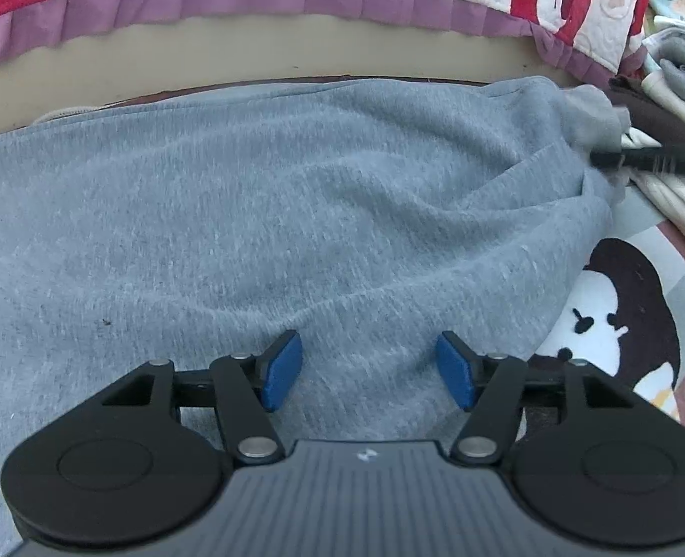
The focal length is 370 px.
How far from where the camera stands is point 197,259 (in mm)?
166

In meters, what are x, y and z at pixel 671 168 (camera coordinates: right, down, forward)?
(0.237, -0.077, 0.187)

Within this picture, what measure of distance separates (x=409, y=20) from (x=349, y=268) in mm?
328

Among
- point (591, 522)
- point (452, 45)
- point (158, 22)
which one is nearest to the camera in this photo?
point (591, 522)

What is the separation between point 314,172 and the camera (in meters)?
0.187

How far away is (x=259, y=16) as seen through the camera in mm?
285

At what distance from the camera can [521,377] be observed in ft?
0.281

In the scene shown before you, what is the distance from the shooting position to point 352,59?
14.20 inches

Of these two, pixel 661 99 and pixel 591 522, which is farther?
pixel 661 99

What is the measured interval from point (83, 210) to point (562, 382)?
0.229 metres

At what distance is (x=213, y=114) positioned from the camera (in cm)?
21.4

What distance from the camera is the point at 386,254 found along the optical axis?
0.170 m

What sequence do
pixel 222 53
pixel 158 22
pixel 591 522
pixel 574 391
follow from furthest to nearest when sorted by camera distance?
pixel 222 53
pixel 158 22
pixel 574 391
pixel 591 522

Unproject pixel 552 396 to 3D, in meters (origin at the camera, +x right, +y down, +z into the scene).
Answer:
(0.051, 0.030, 0.080)

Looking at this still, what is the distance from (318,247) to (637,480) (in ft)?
0.492

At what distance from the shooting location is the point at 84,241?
0.538 feet

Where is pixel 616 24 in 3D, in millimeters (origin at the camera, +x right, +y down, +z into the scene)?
(420, -393, 366)

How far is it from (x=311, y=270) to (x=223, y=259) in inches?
1.61

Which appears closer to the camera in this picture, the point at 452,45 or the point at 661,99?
the point at 661,99

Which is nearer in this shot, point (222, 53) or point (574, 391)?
point (574, 391)

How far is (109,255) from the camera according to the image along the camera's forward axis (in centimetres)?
16.1

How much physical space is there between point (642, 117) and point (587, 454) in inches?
16.69

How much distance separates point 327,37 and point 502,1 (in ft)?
0.730
